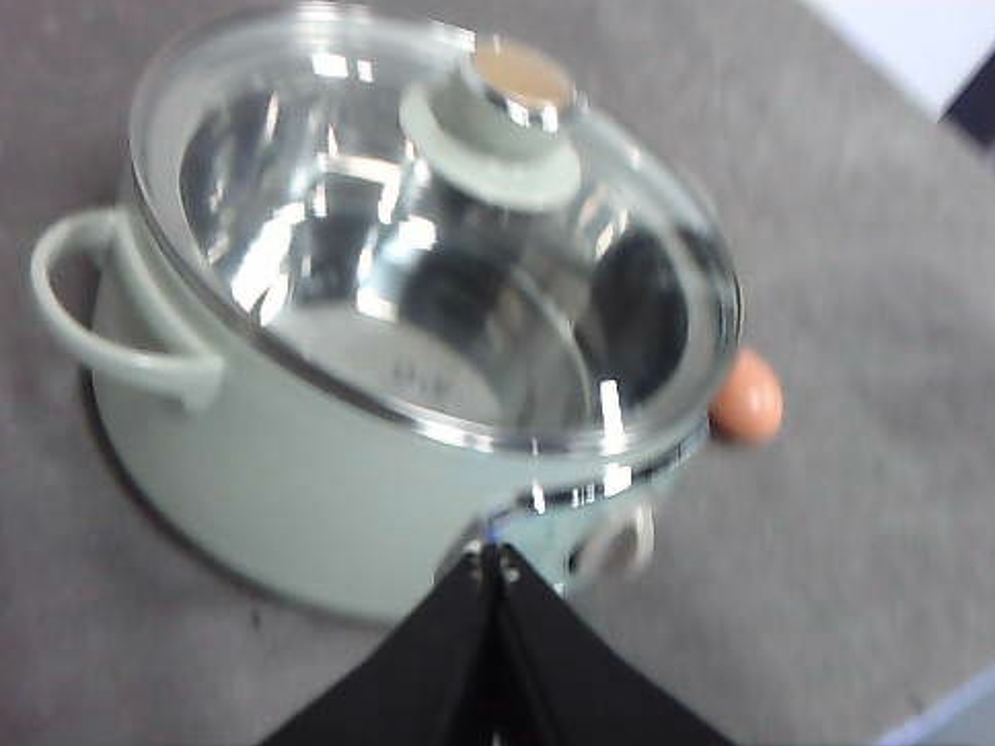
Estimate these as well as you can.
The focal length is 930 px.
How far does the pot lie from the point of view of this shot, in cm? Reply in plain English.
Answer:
48.3 cm, roughly.
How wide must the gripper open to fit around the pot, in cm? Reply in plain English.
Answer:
My estimate is 20.8 cm.
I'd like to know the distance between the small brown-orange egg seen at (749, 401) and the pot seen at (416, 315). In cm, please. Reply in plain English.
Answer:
Around 19.6 cm, point to point.
